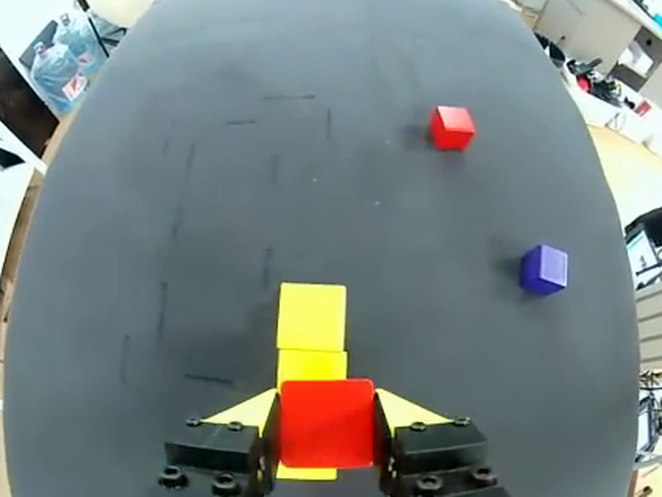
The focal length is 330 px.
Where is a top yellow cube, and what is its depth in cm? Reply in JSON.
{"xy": [313, 308], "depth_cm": 15.0}
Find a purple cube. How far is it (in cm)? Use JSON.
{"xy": [545, 263], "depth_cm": 21.7}
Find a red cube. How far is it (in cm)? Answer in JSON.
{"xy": [455, 130], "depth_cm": 25.6}
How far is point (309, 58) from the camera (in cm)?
32.3
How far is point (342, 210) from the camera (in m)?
0.263
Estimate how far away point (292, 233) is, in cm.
25.7
